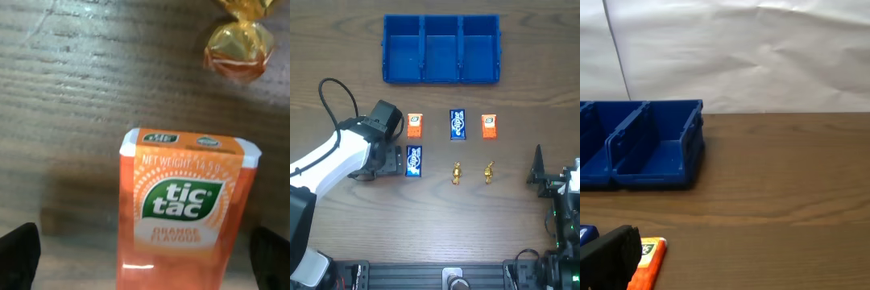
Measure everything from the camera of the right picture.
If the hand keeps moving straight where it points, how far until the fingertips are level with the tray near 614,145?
approx. 9.1 in

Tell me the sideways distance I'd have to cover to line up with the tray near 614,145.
left: 8.1 in

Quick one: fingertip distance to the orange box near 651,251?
approx. 8.7 in

